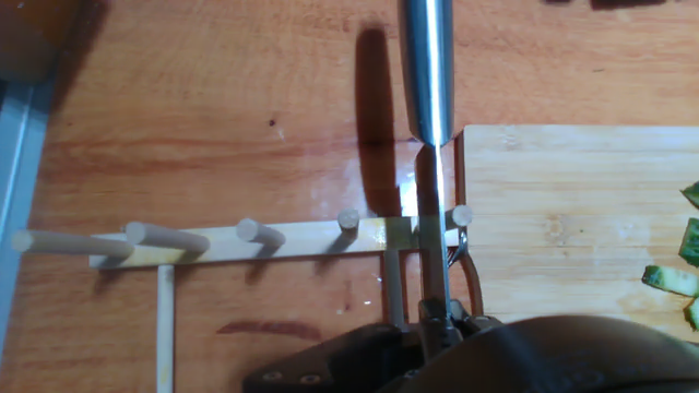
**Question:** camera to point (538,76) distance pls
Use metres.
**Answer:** Roughly 0.323 metres from the viewpoint.

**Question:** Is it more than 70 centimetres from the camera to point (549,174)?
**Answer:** No.

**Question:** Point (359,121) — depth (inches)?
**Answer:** Close to 12.4 inches.

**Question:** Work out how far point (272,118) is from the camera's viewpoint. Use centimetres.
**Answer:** 31.4 centimetres or so.

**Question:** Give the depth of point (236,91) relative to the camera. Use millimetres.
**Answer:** I'd say 317 millimetres.

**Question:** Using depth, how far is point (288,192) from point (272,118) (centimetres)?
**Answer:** Just about 4.9 centimetres.

